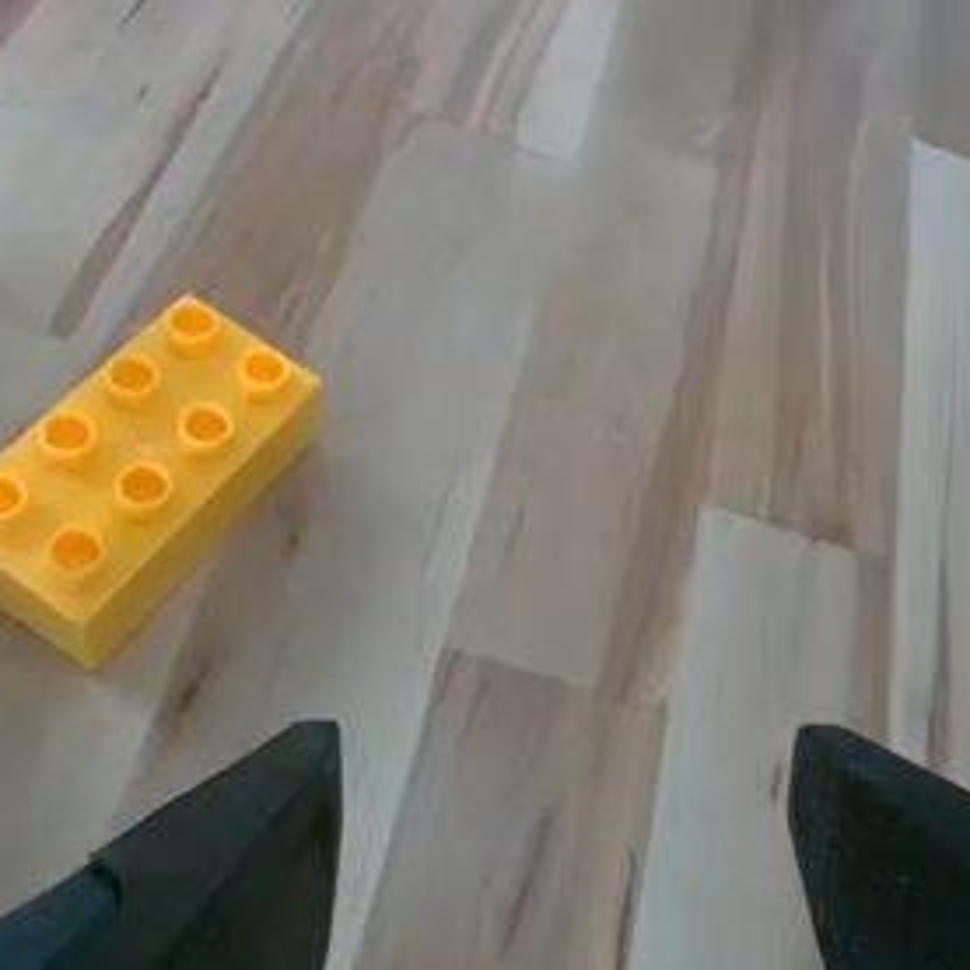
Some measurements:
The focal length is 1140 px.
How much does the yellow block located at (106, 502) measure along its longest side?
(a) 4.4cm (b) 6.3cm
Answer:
(b)
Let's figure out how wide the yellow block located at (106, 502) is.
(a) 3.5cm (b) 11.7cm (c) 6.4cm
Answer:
(a)
